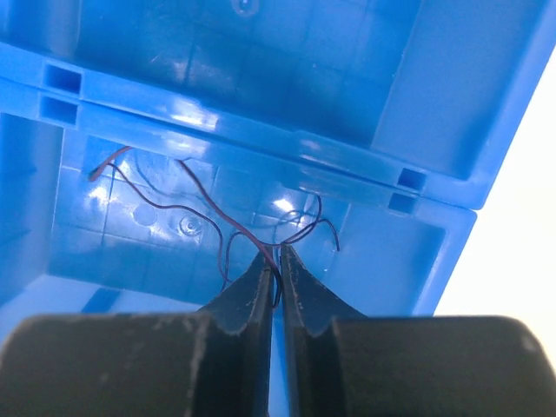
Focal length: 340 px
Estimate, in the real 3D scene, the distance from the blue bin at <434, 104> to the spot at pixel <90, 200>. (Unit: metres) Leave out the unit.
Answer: 0.225
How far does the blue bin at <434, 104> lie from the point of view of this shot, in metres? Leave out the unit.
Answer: 0.180
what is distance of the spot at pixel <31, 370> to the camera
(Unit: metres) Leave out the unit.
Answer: 0.031
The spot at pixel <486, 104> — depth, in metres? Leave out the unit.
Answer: 0.144
